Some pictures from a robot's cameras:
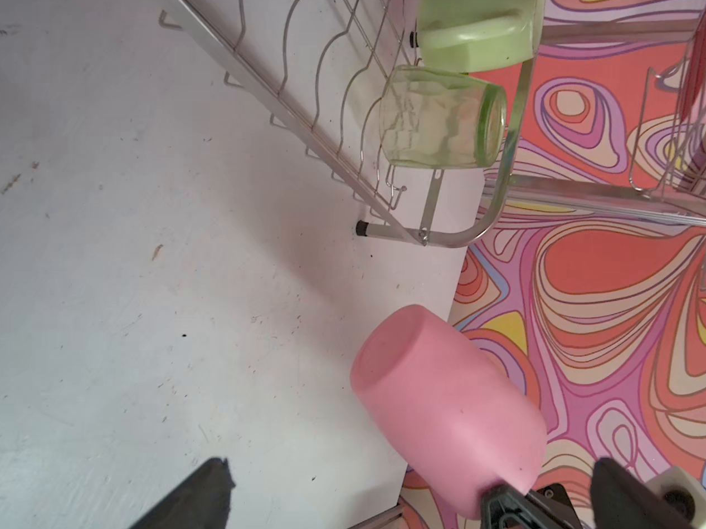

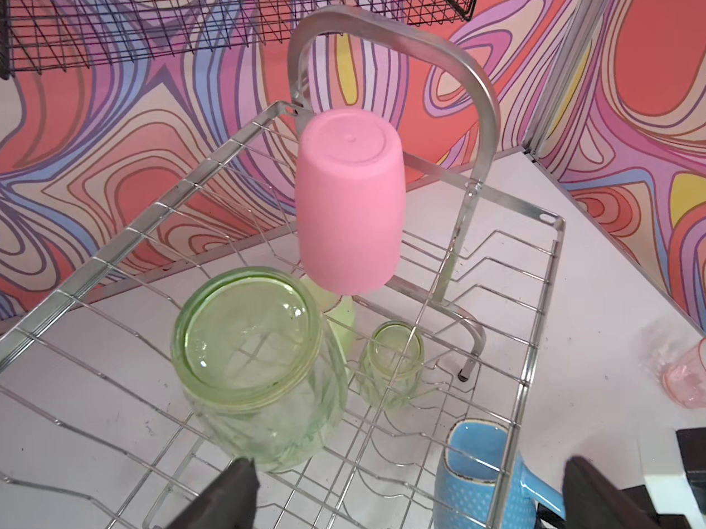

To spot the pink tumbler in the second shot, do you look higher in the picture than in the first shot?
yes
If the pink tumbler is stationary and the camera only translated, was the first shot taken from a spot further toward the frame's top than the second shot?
yes
